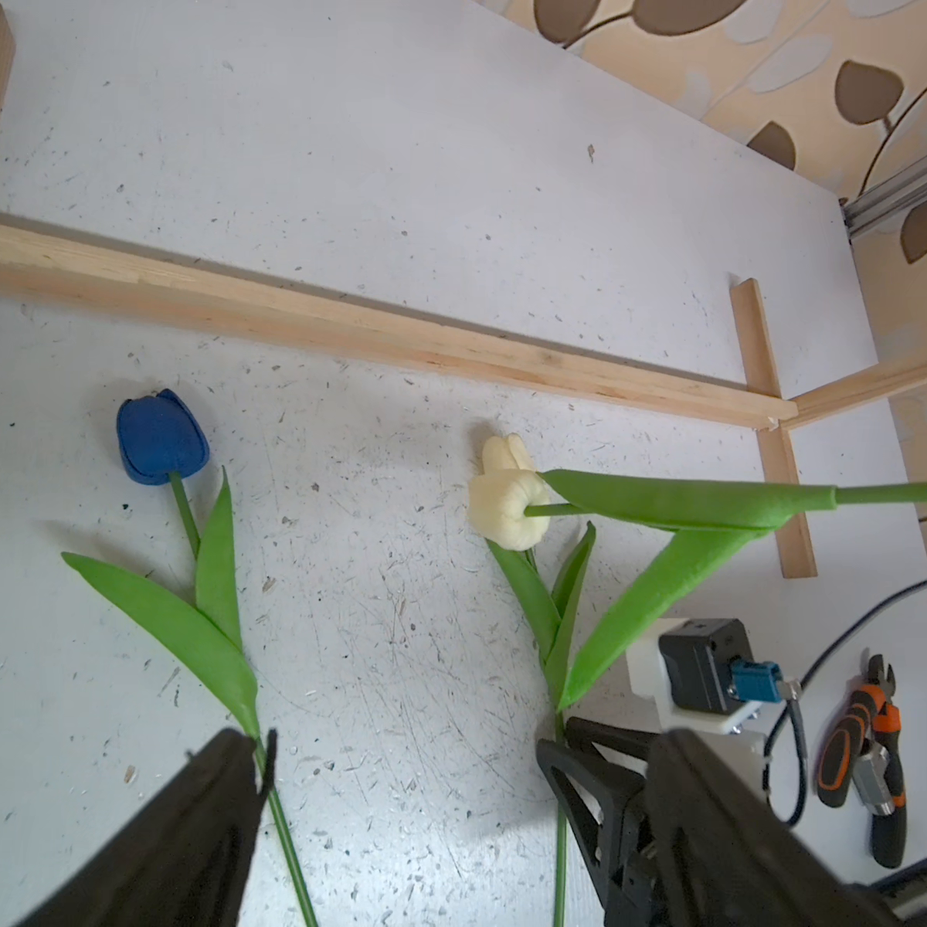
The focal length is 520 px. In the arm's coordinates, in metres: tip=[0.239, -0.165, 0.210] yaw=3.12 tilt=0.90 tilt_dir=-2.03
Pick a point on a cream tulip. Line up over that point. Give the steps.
Cream tulip: pixel (528, 593)
Where the gripper would land: (276, 686)
Error right in the image ≈ 0.147 m
Error up in the image ≈ 0.047 m
Image right, in the arm's axes = (cos(yaw), sin(yaw)) = (cos(3.12), sin(3.12)) = (-1.000, 0.022)
Image up, in the arm's axes = (-sin(yaw), cos(yaw)) = (-0.022, -1.000)
Move = error right · image right + error up · image up = 0.147 · (-1.000, 0.022) + 0.047 · (-0.022, -1.000) = (-0.148, -0.044) m
New position = tip + move = (0.239, -0.165) + (-0.148, -0.044) = (0.091, -0.209) m
Distance to move = √((-0.148)² + (-0.044)²) = 0.154 m
Lined up to begin with (within 0.02 m)? 0.154 ≥ 0.02, so no
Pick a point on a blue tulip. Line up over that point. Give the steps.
Blue tulip: pixel (163, 436)
Where the gripper would land: (276, 686)
Error right in the image ≈ -0.067 m
Error up in the image ≈ 0.106 m
Image right, in the arm's axes = (cos(yaw), sin(yaw)) = (cos(3.12), sin(3.12)) = (-1.000, 0.022)
Image up, in the arm's axes = (-sin(yaw), cos(yaw)) = (-0.022, -1.000)
Move = error right · image right + error up · image up = -0.067 · (-1.000, 0.022) + 0.106 · (-0.022, -1.000) = (0.065, -0.107) m
New position = tip + move = (0.239, -0.165) + (0.065, -0.107) = (0.304, -0.272) m
Distance to move = √(0.065² + (-0.107)²) = 0.125 m
Lined up to begin with (within 0.02 m)? 0.125 ≥ 0.02, so no
